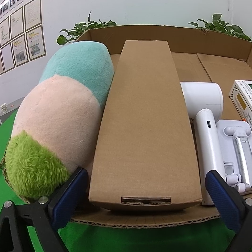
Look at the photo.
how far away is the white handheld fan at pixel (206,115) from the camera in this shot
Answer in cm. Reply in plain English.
The depth at the white handheld fan at pixel (206,115) is 15.0 centimeters.
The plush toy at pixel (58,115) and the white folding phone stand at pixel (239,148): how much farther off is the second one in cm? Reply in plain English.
Relative to the camera, the white folding phone stand at pixel (239,148) is deeper than the plush toy at pixel (58,115) by 3.7 centimeters.
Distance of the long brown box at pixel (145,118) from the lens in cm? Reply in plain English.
The long brown box at pixel (145,118) sits 12.6 centimeters from the camera.
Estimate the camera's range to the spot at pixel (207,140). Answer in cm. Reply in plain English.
Looking through the camera, the spot at pixel (207,140) is about 13.8 centimeters away.
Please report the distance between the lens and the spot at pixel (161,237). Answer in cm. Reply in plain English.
The picture puts the spot at pixel (161,237) at a depth of 11.1 centimeters.
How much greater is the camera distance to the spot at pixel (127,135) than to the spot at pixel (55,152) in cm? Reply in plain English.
The spot at pixel (127,135) is farther from the camera than the spot at pixel (55,152) by 2.6 centimeters.
